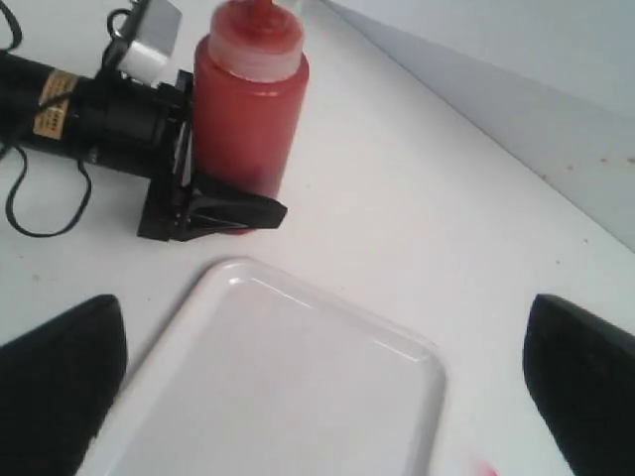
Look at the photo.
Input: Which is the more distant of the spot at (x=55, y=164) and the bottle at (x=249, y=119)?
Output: The spot at (x=55, y=164) is further.
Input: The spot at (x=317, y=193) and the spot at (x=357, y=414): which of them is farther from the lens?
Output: The spot at (x=317, y=193), by depth.
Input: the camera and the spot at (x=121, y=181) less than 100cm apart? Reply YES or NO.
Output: YES.
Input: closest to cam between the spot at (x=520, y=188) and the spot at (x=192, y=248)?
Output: The spot at (x=192, y=248) is nearer the lens.
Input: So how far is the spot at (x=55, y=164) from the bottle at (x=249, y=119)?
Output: Around 19.5cm.
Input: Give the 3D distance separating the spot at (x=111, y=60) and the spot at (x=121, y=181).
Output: About 13.9cm.
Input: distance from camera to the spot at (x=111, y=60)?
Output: 28.0cm, roughly.
